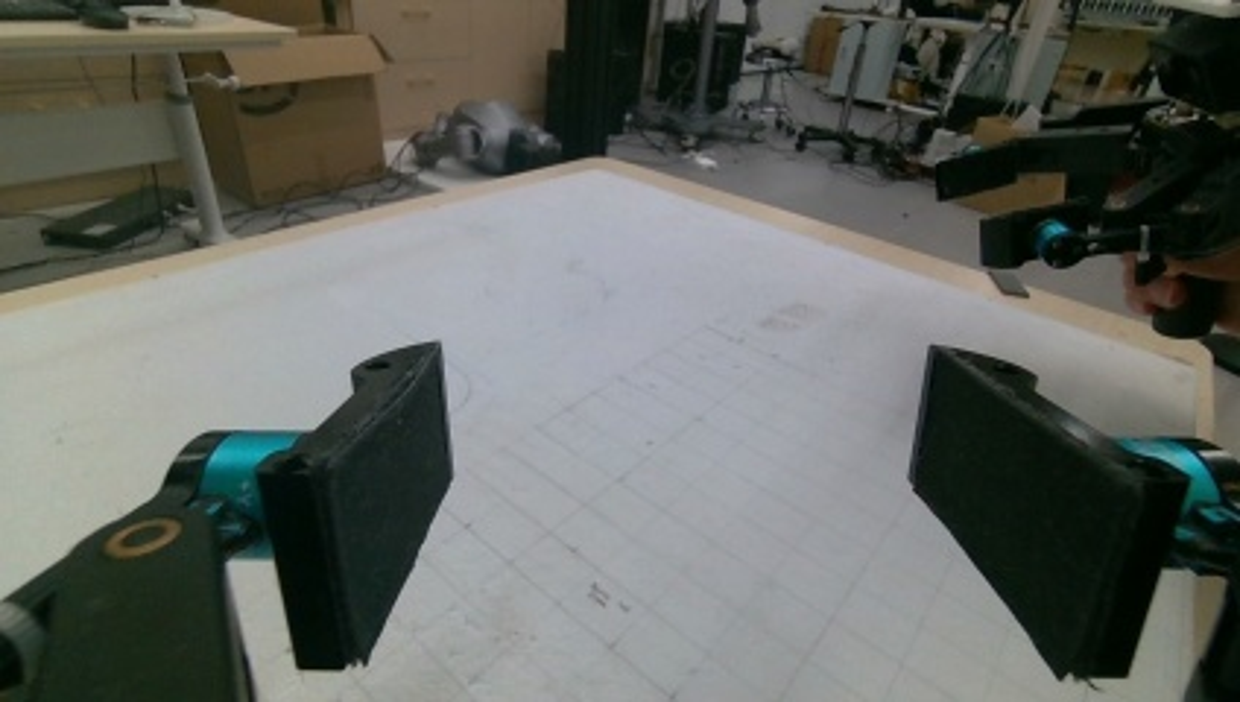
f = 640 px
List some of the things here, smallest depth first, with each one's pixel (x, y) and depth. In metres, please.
- white desk: [682, 422], 0.301 m
- white desk: [36, 144], 1.455 m
- cardboard box: [305, 121], 2.205 m
- cardboard box: [823, 39], 3.793 m

